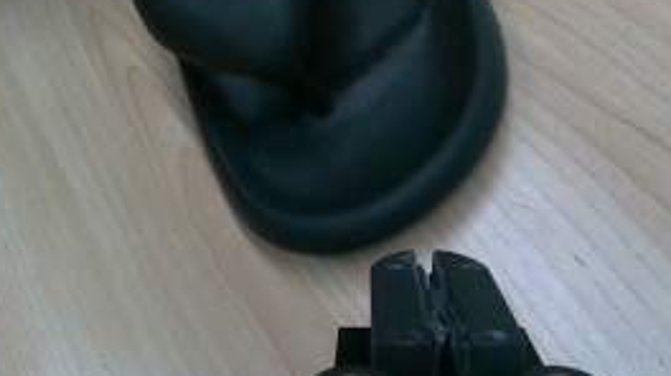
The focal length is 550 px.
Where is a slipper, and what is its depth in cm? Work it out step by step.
Position in the image: (341, 57)
Edges: (194, 107), (501, 107)
Span in pixels = 501 - 194 = 307 px
Real span ≈ 11.6 cm
Distance = focal length · real span / span in pixels = 550 · 11.6 / 307 = 20.8 cm
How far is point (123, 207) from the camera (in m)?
0.21
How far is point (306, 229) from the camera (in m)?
0.18
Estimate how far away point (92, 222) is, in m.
0.21
